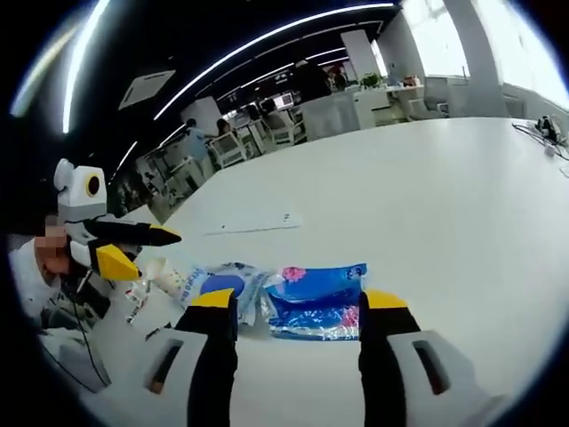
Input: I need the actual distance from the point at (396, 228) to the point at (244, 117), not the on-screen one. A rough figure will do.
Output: 358 cm
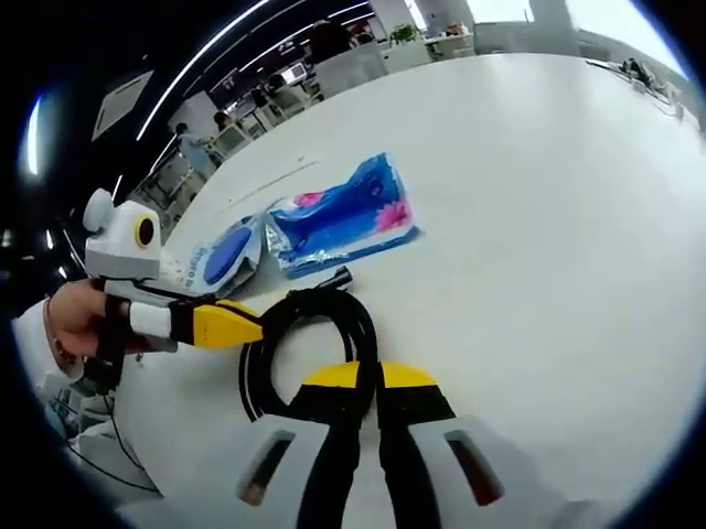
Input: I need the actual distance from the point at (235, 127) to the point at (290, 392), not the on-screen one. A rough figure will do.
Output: 304 cm
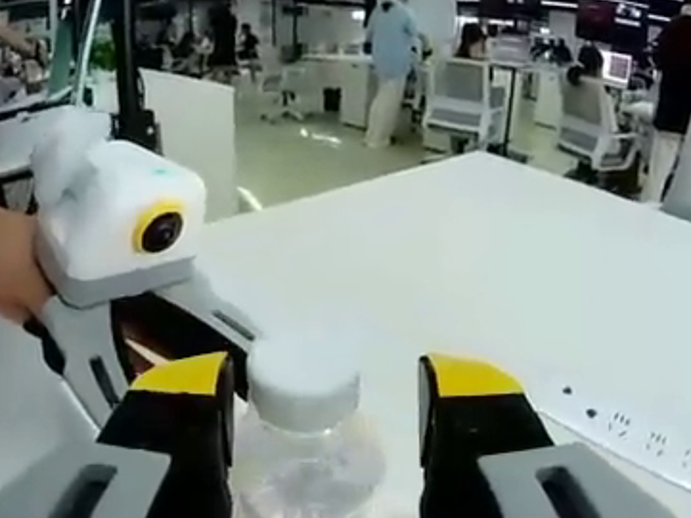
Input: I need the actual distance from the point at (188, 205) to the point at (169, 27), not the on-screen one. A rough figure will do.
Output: 544 cm
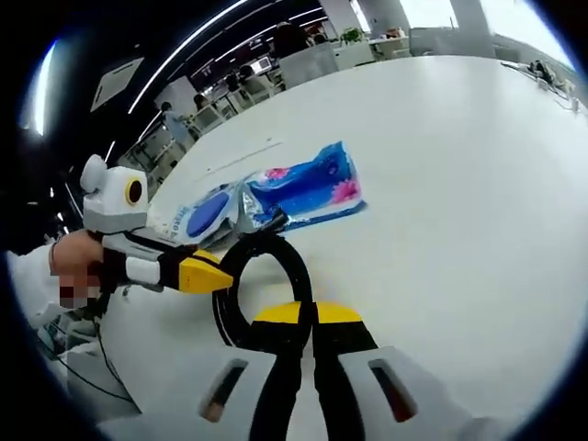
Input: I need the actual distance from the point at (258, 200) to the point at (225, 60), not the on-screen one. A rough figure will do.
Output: 355 cm
